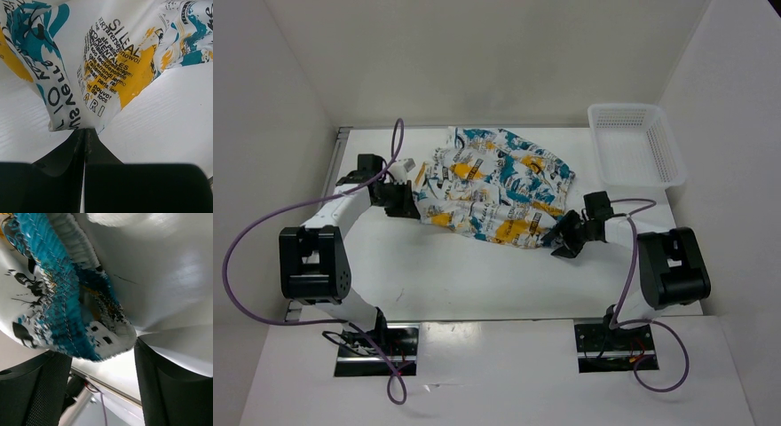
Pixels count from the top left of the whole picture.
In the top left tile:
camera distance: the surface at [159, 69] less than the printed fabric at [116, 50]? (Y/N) N.
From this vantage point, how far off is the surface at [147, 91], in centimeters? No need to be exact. 26 centimeters from the camera.
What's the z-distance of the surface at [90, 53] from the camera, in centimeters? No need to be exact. It's roughly 17 centimeters from the lens.
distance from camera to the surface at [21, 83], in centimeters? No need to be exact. Roughly 19 centimeters.
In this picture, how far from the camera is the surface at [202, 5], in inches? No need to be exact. Approximately 9 inches.
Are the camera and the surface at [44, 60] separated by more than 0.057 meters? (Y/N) Y.
